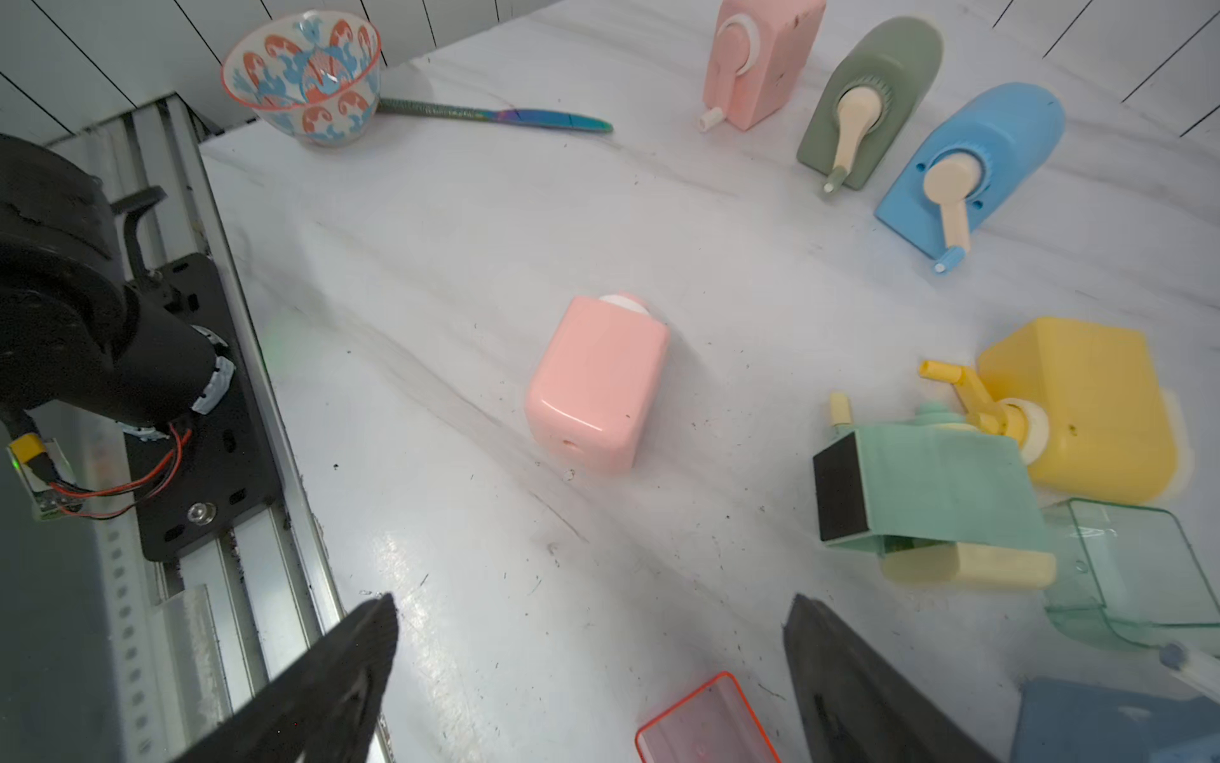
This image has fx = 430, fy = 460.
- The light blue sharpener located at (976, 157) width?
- 5.7 centimeters
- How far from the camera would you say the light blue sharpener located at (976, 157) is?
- 25.1 centimeters
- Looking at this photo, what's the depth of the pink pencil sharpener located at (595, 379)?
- 19.9 centimeters
